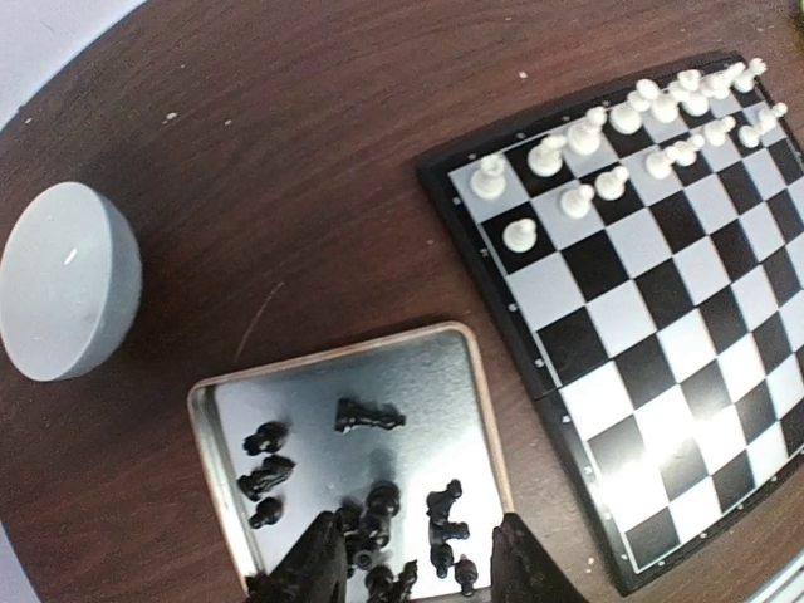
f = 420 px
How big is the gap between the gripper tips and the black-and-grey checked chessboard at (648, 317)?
17.8 cm
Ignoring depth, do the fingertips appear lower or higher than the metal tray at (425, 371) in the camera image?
lower
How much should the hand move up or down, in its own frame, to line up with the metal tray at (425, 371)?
down 3.5 cm
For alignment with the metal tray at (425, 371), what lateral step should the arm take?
right 0.4 cm
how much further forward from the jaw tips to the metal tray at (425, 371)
13.2 cm
